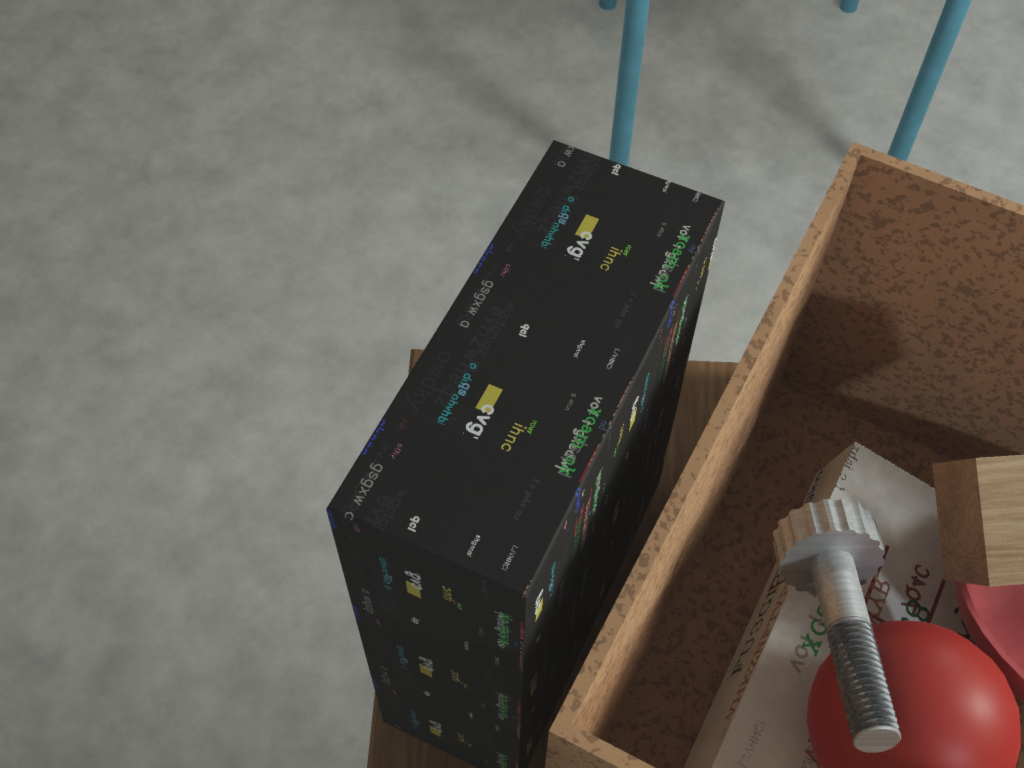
Prompt: Is the box at (524, 455) less than 0.2 metres out from the lens?
Response: no

Prompt: Camera distance of the bolt at (835, 570)?
Response: about 0.44 metres

Prompt: Let me check the distance from the bolt at (835, 570) to the box at (524, 455).
Response: about 0.14 metres

Prompt: The point at (527, 469) further away than the point at (381, 125)?
Response: no

Prompt: Measure how far the point at (527, 469) and the point at (518, 353) are from each other.
Response: about 0.04 metres

